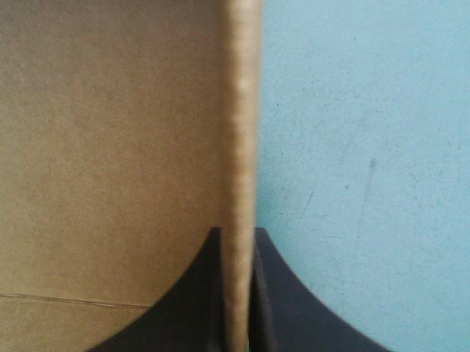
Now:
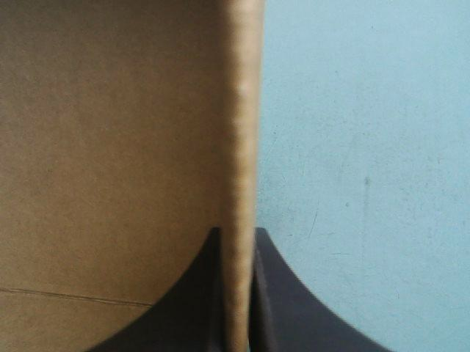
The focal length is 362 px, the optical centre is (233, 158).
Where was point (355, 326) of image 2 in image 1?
[339, 313]
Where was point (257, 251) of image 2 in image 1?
on the gripper
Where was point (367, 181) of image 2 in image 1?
[373, 163]
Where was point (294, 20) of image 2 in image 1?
out of view
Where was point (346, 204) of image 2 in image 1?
[346, 187]
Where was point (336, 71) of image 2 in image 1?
[355, 38]
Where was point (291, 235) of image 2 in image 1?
[282, 213]
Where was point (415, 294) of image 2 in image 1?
[408, 287]
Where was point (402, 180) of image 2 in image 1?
[412, 165]
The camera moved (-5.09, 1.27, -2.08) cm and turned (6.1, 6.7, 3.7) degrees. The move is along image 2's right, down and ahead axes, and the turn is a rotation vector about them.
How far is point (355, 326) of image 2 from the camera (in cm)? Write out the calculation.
Match in image 1: (339, 313)
Lens distortion: small
With the camera's turn undone = (339, 313) rotated by (-6.1, -6.7, -3.7) degrees = (310, 349)
Parallax in x = 310 - 355 = -45 px
Pixels from centre = 310 - 233 = 77 px
Depth = (focal length * move right - pixels from centre * move ahead) / parallax = (362 * (-5.09) - 77 * (-2.08)) / (-45) = (-1842.58 - (-160.16)) / (-45) = -1682.42 / (-45) = 37.4 cm
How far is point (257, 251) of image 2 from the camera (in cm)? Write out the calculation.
Match in image 1: it moves with the camera, so can't triangulate
Depth ~ 10.0 cm
